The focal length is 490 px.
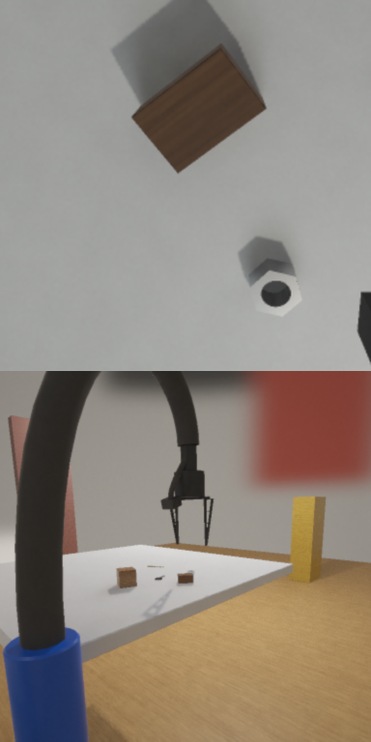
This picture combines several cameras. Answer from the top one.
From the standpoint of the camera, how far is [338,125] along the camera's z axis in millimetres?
186

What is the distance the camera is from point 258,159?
7.64 inches

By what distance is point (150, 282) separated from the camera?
21.8cm

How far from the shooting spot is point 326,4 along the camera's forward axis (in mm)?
171

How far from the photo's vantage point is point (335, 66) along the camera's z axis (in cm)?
17.8

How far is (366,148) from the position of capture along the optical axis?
0.619ft

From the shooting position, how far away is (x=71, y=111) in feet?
0.635

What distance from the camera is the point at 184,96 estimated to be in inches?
6.56

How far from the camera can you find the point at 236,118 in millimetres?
168
